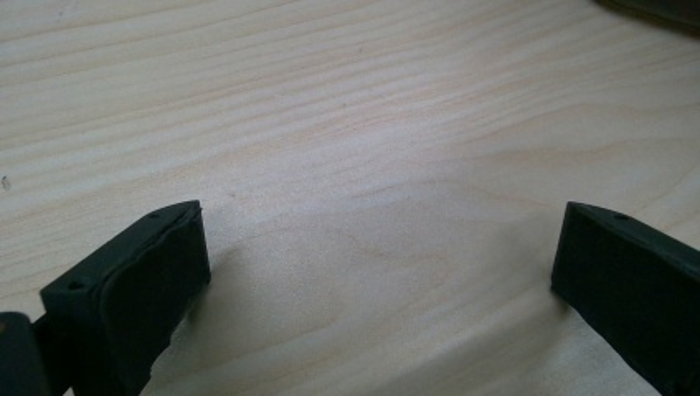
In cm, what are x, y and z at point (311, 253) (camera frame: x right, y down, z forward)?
(-1.1, 1.5, 10.0)

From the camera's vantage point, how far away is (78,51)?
134 millimetres

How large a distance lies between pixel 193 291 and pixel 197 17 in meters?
0.116

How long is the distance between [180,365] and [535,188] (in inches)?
4.29

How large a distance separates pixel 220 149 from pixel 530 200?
97 mm

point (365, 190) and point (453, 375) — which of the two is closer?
point (453, 375)

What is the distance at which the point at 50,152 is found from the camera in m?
0.115

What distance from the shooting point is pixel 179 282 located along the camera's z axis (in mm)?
73

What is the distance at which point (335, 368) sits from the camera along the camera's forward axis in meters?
0.087

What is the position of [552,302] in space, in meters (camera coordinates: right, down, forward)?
(0.053, 0.027, 0.093)

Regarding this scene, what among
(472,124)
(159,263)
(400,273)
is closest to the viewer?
(159,263)

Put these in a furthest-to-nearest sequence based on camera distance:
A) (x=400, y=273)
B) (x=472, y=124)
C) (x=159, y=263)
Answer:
(x=472, y=124)
(x=400, y=273)
(x=159, y=263)

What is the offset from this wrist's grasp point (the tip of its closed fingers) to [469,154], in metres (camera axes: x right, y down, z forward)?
(0.028, -0.021, 0.000)

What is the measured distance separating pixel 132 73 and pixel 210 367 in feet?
0.350

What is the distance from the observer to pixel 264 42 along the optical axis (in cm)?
13.6

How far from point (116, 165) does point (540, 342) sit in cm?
13.2

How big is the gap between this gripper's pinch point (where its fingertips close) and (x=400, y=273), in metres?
0.021

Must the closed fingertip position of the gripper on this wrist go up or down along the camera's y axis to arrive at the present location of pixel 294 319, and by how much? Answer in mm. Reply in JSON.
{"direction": "down", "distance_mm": 24}

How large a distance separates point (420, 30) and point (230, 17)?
0.248ft

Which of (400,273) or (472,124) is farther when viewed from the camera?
(472,124)

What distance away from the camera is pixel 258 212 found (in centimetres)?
10.5

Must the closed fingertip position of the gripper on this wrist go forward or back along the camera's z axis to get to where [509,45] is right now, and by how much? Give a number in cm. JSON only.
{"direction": "forward", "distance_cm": 2.1}

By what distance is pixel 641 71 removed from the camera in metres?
0.129

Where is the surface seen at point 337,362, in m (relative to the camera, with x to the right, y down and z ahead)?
(-0.003, 0.040, 0.087)

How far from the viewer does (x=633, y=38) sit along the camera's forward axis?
13.6 cm

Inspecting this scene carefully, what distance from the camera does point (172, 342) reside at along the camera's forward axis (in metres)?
0.089

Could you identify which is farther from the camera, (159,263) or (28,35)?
(28,35)
